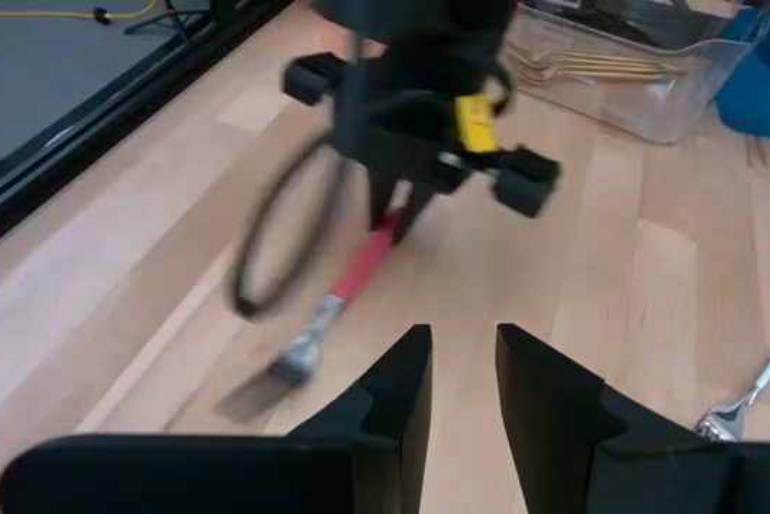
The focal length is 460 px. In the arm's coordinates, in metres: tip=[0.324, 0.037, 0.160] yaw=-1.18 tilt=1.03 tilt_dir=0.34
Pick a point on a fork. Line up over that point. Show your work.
Fork: at (720, 427)
Where the gripper would land: (411, 501)
Offset right in the picture ≈ 0.182 m
Offset up in the picture ≈ 0.041 m
Picture right, in the arm's axes = (cos(yaw), sin(yaw)) = (cos(-1.18), sin(-1.18)) = (0.381, -0.925)
Picture up, in the arm's axes = (-sin(yaw), cos(yaw)) = (0.925, 0.381)
Move = offset right × picture right + offset up × picture up = 0.182 × (0.381, -0.925) + 0.041 × (0.925, 0.381) = (0.107, -0.153) m
New position = tip + move = (0.324, 0.037) + (0.107, -0.153) = (0.431, -0.116) m
Distance to move = √(0.107² + (-0.153)²) = 0.187 m
Already lined up (within 0.02 m)? 0.187 ≥ 0.02, so no
